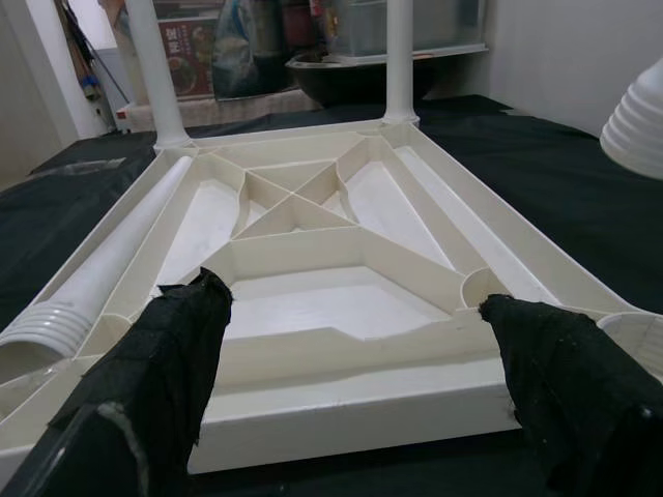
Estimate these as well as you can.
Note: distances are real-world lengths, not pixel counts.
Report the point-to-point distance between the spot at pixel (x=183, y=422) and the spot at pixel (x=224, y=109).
About 112.5 cm.
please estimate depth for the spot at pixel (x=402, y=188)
About 44.9 cm.
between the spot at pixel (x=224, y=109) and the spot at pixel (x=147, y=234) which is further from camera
The spot at pixel (x=224, y=109).
